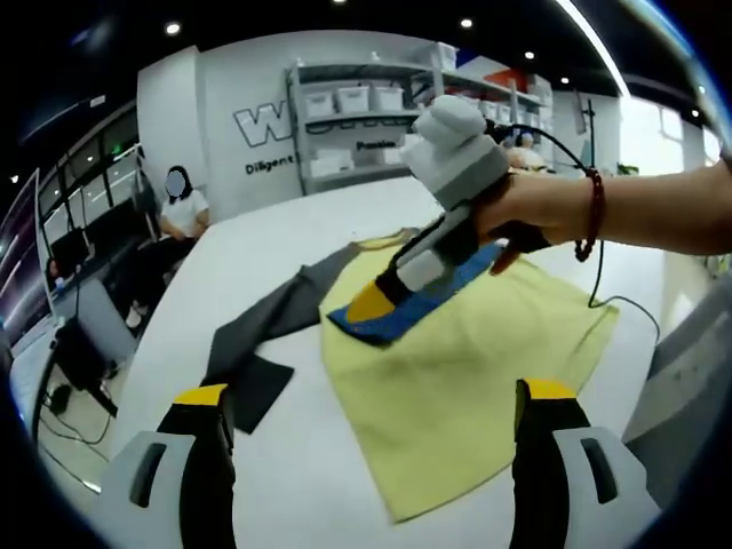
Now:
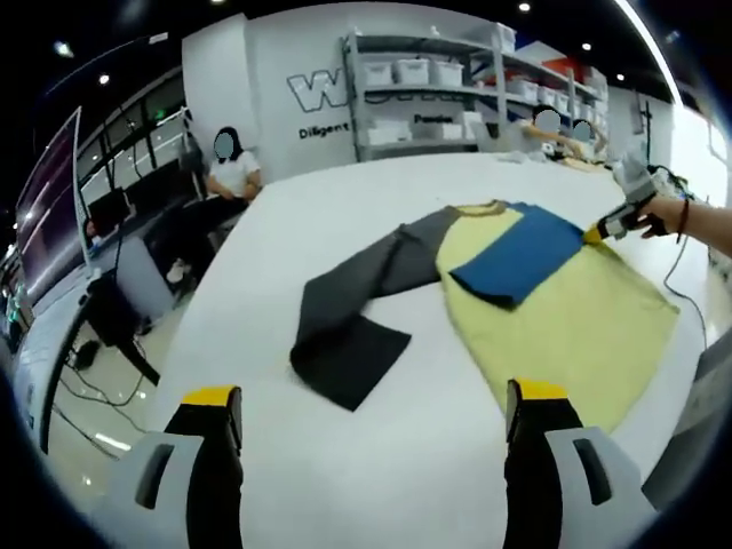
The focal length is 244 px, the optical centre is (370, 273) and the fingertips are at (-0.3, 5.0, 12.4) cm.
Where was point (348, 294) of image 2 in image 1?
[244, 338]
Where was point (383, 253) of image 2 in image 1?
[276, 300]
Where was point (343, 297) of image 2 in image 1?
[240, 341]
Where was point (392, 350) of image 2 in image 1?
[276, 383]
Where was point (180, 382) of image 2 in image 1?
[132, 415]
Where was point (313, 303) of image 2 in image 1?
[218, 348]
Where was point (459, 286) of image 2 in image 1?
[336, 327]
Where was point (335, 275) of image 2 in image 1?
[238, 322]
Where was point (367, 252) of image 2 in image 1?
[268, 297]
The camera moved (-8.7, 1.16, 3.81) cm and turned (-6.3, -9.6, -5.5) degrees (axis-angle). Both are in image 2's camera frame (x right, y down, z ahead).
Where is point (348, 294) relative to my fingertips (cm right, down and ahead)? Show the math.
Match in image 1: (244, 338)
Lens distortion: too large to triangulate
Estimated depth ≈ 26.4 cm
Right of the camera = (x − centre x) × depth / focal length = (348 − 370) × 26.4 / 244 = -2.4 cm
Down from the camera = (y − centre y) × depth / focal length = (294 − 273) × 26.4 / 244 = 2.3 cm
From the fingertips = (right, down, depth) − fingertips = (-2.4, 2.3, 26.4) − (-0.3, 5.0, 12.4) = (-2.1, -2.7, 14.0) cm
Between the fingers? no
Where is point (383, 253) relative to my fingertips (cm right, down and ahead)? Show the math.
Match in image 1: (276, 300)
Lens distortion: too large to triangulate
Estimated depth ≈ 32.9 cm
Right of the camera = (x − centre x) × depth / focal length = (383 − 370) × 32.9 / 244 = 1.8 cm
Down from the camera = (y − centre y) × depth / focal length = (253 − 273) × 32.9 / 244 = -2.7 cm
From the fingertips = (right, down, depth) − fingertips = (1.8, -2.7, 32.9) − (-0.3, 5.0, 12.4) = (2.1, -7.7, 20.5) cm
Between the fingers? no
